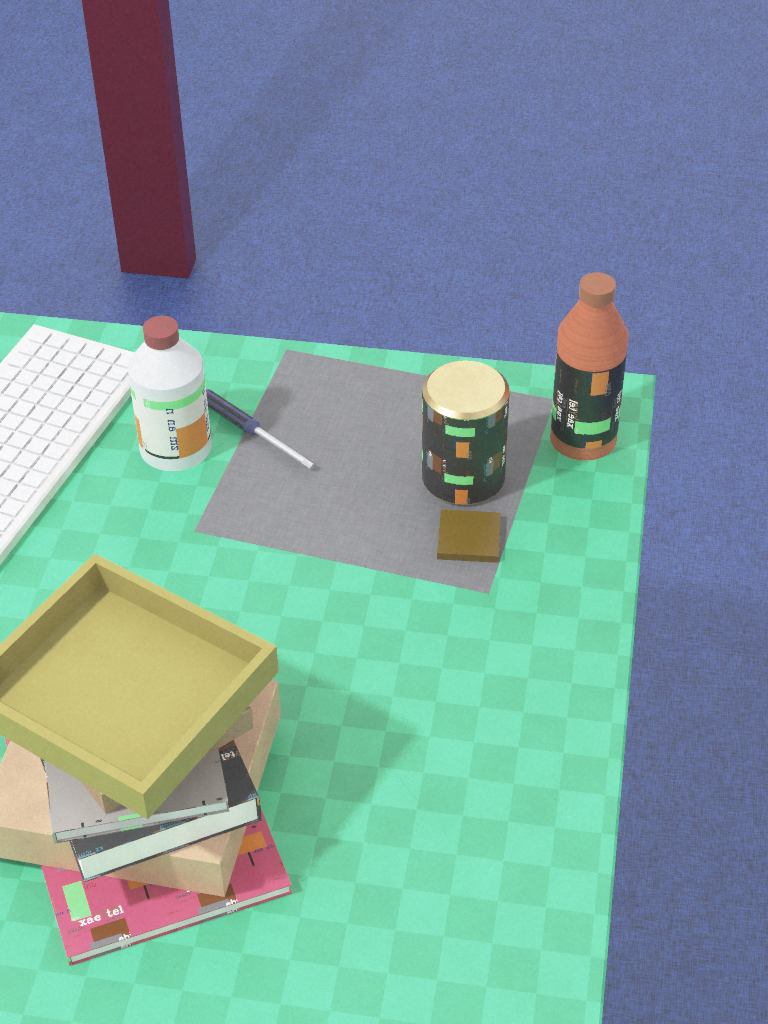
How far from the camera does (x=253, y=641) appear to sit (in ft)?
4.206

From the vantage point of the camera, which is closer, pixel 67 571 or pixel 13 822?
pixel 13 822

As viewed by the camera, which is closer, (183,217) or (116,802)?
(116,802)

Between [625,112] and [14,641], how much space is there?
2.458 metres

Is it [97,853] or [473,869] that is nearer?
[97,853]

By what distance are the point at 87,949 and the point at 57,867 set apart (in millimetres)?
73

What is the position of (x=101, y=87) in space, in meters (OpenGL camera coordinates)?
(-0.449, 0.675, -2.868)

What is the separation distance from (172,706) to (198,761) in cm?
5.1

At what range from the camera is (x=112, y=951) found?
1278mm

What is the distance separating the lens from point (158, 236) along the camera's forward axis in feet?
10.061

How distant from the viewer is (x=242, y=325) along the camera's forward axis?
9.966ft

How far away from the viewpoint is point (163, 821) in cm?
125.3

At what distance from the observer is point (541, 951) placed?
127.5cm

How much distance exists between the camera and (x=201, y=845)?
1275mm

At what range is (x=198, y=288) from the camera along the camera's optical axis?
3.108 m

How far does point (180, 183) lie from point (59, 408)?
1.414 m

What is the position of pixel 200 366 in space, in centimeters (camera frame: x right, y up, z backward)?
(-15.9, 12.6, -156.6)
